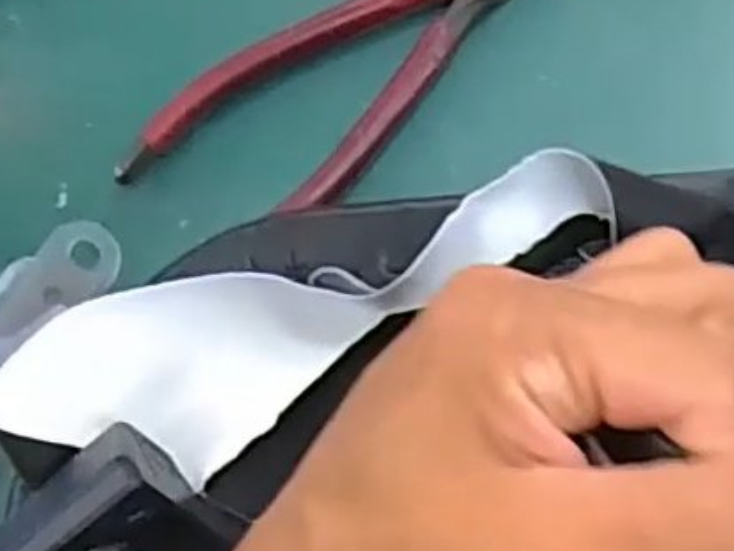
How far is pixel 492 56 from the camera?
30.4cm

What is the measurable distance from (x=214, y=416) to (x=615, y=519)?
0.392ft

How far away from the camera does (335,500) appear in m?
0.161

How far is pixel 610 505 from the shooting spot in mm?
143

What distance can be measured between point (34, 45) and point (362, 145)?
0.108m

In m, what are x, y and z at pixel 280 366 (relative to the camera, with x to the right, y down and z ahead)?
(-0.019, 0.021, 0.239)

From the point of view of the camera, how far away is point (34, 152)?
316 millimetres

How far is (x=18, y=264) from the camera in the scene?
30.2 cm

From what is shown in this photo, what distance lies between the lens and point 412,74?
294 millimetres

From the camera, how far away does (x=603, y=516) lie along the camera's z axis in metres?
0.142

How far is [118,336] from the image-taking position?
0.240m

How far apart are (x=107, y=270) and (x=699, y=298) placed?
0.183 m

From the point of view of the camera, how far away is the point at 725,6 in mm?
300

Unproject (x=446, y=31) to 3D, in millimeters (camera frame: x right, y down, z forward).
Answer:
(23, -68, 296)

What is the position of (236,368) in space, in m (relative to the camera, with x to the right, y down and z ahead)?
(-0.029, 0.022, 0.240)
